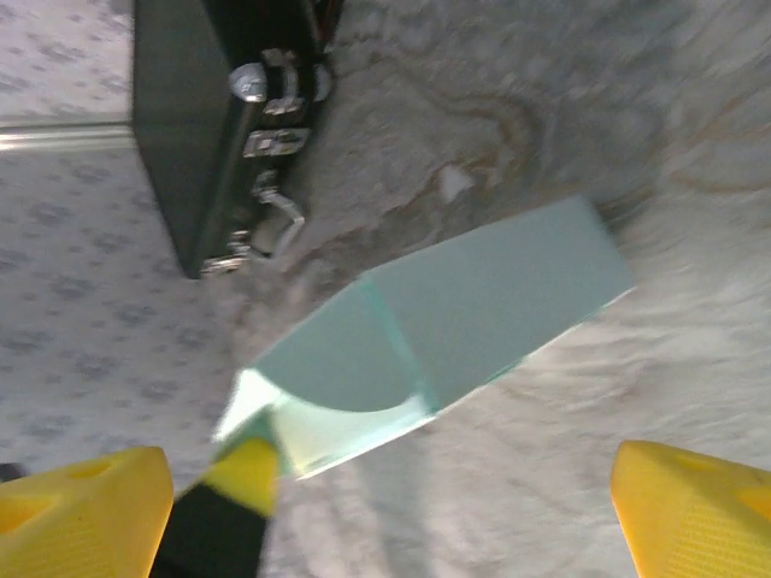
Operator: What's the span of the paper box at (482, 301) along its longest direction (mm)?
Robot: 167 millimetres
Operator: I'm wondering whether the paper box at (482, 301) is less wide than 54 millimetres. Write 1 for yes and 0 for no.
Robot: 1
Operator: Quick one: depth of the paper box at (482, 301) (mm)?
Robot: 140 millimetres
